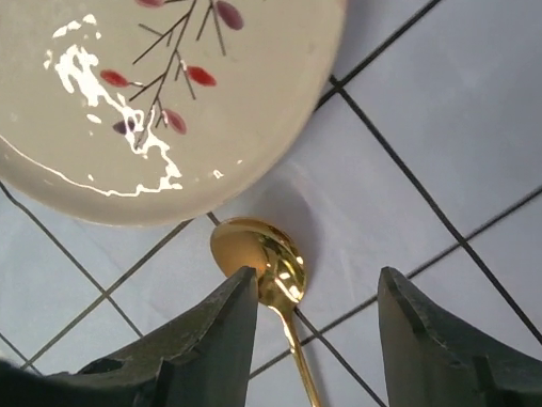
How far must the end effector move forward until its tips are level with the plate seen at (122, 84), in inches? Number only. 3.5
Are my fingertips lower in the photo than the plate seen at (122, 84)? yes
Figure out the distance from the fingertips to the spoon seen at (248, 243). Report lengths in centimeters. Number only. 5.7
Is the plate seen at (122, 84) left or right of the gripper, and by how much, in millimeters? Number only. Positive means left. 83
